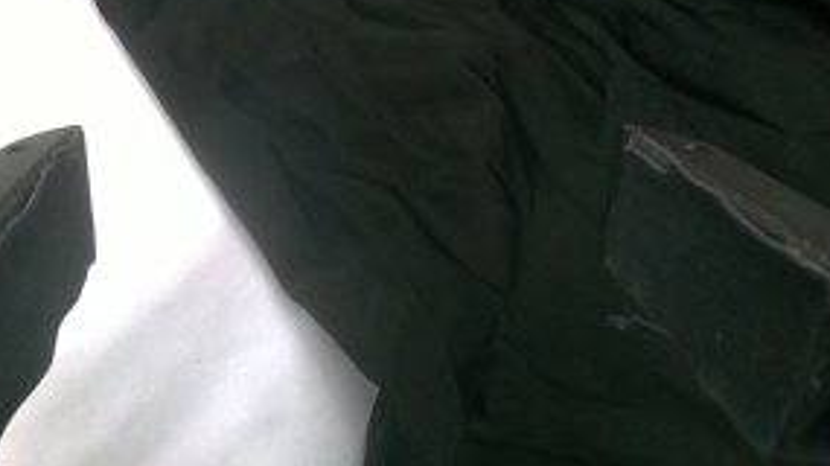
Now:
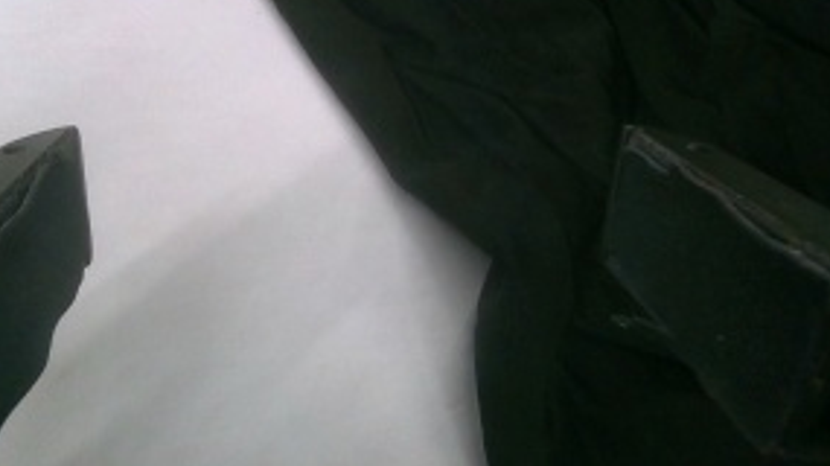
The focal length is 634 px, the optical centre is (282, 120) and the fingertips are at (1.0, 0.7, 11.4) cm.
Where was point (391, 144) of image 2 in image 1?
[281, 250]
